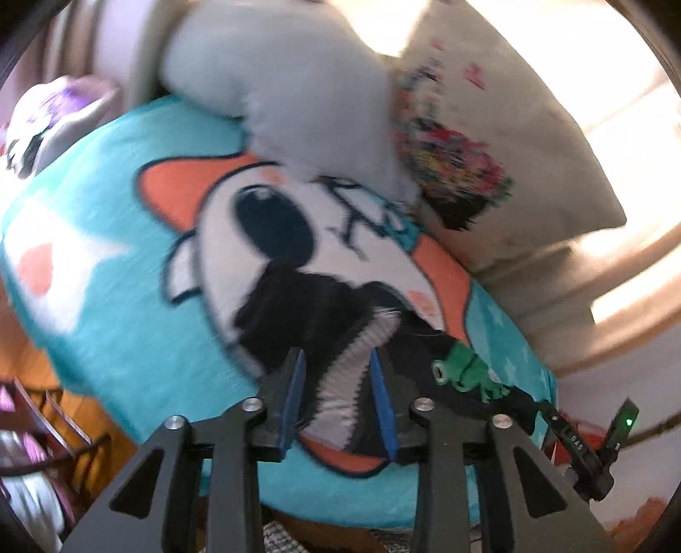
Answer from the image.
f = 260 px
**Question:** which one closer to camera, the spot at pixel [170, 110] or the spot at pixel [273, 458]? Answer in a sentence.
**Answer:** Of the spot at pixel [170, 110] and the spot at pixel [273, 458], the camera is closer to the spot at pixel [273, 458].

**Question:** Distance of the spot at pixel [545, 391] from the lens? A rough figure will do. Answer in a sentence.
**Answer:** The spot at pixel [545, 391] lies at roughly 0.48 m from the camera.

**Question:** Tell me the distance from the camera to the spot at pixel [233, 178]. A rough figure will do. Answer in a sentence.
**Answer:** Along the camera's viewing axis, the spot at pixel [233, 178] is 0.26 m out.

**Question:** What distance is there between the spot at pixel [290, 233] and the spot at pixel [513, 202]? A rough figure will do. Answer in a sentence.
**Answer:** The spot at pixel [290, 233] and the spot at pixel [513, 202] are 0.27 m apart.

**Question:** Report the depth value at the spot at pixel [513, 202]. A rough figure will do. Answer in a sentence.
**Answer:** Along the camera's viewing axis, the spot at pixel [513, 202] is 0.26 m out.

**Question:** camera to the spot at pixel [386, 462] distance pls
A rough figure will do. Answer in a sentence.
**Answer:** From the lens, the spot at pixel [386, 462] is about 0.21 m away.

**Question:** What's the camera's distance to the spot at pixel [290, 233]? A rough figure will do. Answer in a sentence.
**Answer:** The spot at pixel [290, 233] lies at roughly 0.27 m from the camera.

